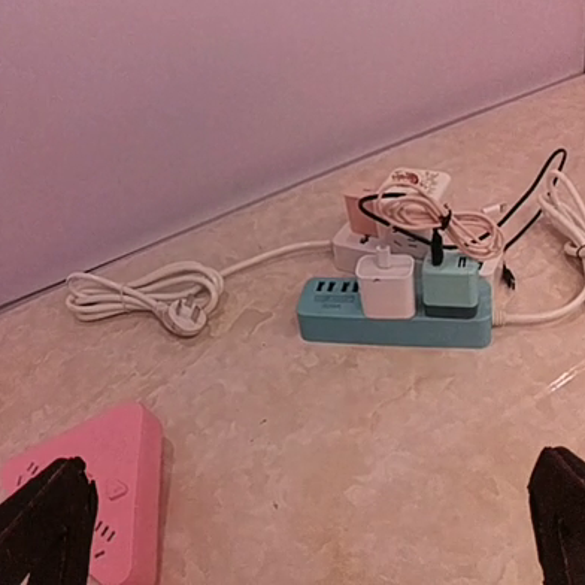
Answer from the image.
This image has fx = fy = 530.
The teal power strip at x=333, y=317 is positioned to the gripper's right.
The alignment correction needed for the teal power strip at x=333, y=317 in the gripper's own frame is 2.5 cm to the right and 16.0 cm down.
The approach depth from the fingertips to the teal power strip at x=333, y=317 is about 28.0 cm.
